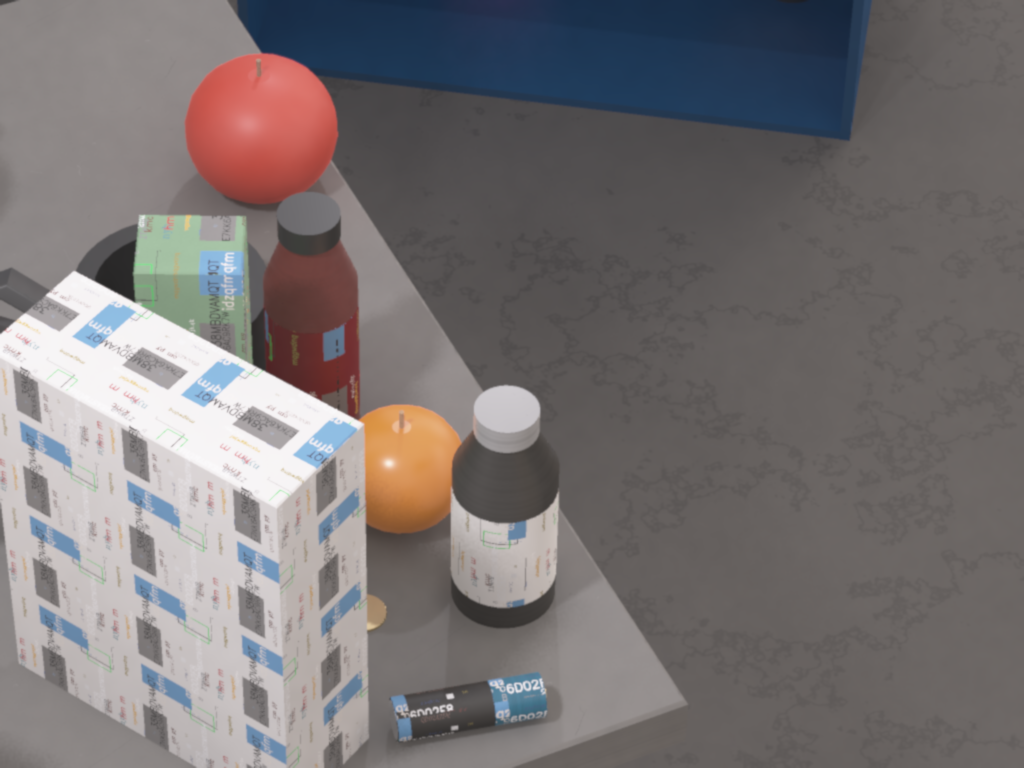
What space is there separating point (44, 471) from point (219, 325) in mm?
107

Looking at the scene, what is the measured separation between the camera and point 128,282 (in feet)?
6.46

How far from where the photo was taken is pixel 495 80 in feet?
10.95

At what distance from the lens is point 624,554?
2.97m

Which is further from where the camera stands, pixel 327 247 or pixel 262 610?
pixel 327 247

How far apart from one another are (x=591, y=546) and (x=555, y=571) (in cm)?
113.2

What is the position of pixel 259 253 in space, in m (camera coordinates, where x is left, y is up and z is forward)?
(0.130, 0.067, 2.017)

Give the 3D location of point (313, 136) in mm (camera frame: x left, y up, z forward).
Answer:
(102, 127, 2004)

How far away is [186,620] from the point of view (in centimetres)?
170.5

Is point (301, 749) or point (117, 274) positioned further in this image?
point (117, 274)

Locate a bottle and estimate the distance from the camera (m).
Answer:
(313, 304), 1.845 m

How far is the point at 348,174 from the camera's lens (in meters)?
3.26

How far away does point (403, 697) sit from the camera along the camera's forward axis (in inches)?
70.14

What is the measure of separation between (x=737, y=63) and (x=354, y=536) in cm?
173.0

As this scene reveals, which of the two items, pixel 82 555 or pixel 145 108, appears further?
pixel 145 108

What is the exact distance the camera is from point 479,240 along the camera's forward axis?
3210 mm

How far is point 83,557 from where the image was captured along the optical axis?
1726 mm

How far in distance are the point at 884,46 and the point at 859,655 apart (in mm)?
701
